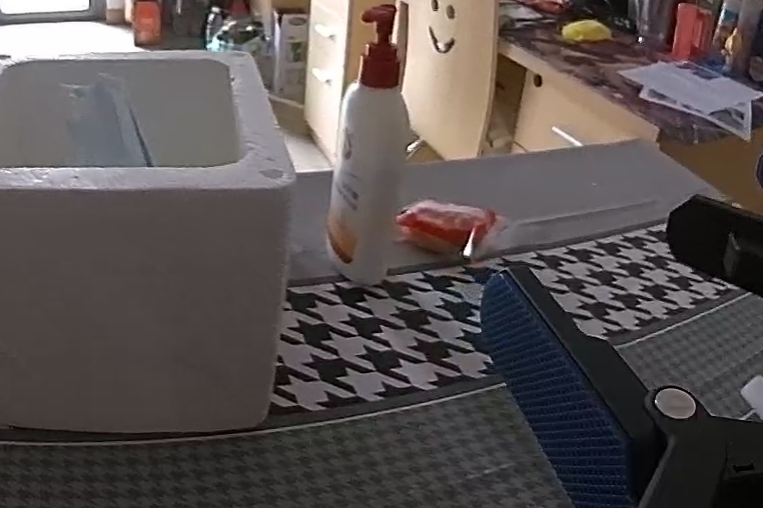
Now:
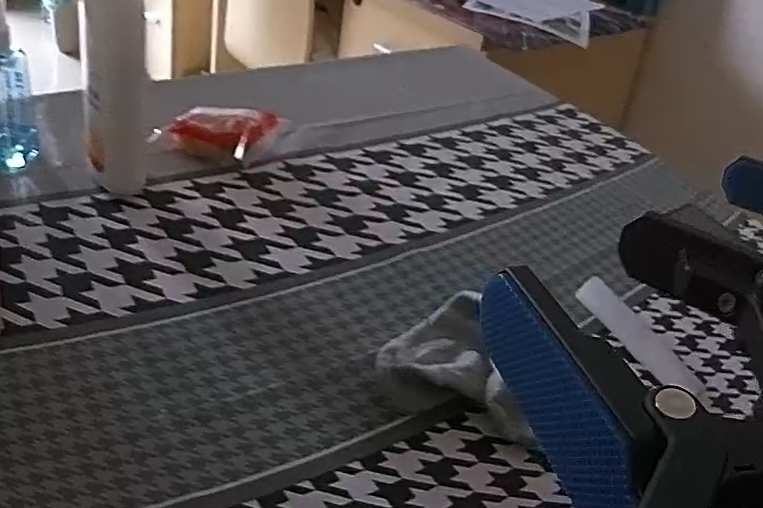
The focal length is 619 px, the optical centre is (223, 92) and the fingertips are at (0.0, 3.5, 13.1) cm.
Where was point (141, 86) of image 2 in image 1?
[396, 189]
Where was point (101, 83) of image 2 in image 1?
[361, 185]
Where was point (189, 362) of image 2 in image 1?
[436, 444]
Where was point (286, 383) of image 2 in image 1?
[515, 463]
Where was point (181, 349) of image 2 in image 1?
[428, 432]
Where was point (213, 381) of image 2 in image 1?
[456, 461]
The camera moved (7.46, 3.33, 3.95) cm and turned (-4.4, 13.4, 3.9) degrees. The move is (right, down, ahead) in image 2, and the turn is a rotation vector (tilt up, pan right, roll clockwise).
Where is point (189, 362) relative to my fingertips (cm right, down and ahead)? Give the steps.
Same point in image 1: (436, 444)
Lens distortion: too large to triangulate
Estimated depth ≈ 28.1 cm
Right of the camera ≈ -1.6 cm
Down from the camera ≈ 13.2 cm
From the fingertips = (right, down, depth) − fingertips = (-1.6, 13.2, 28.1) − (0.0, 3.5, 13.1) = (-1.6, 9.7, 15.0) cm
Between the fingers? no
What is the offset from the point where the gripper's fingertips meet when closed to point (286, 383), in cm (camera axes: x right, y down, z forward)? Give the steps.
Same point in image 1: (515, 463)
Lens distortion: too large to triangulate
Estimated depth ≈ 27.1 cm
Right of the camera ≈ 3.0 cm
Down from the camera ≈ 13.9 cm
From the fingertips = (right, down, depth) − fingertips = (3.0, 13.9, 27.1) − (0.0, 3.5, 13.1) = (3.0, 10.4, 14.0) cm
Between the fingers? no
